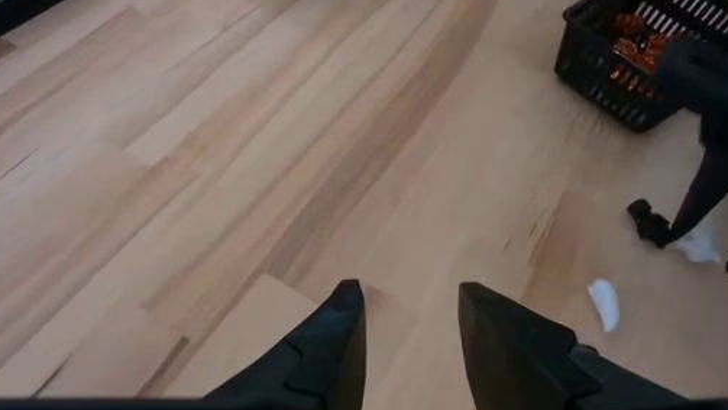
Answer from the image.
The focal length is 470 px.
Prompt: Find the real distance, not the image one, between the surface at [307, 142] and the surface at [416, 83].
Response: 10.2 cm.

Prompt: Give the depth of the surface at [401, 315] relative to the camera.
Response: 25.9 cm.

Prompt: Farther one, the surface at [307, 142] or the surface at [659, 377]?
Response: The surface at [307, 142].

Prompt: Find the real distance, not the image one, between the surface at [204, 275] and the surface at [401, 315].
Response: 11.1 cm.

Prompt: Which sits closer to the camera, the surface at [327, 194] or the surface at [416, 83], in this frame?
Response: The surface at [327, 194].

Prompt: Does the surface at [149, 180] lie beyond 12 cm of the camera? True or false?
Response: True.

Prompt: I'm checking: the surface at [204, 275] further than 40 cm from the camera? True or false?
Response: False.

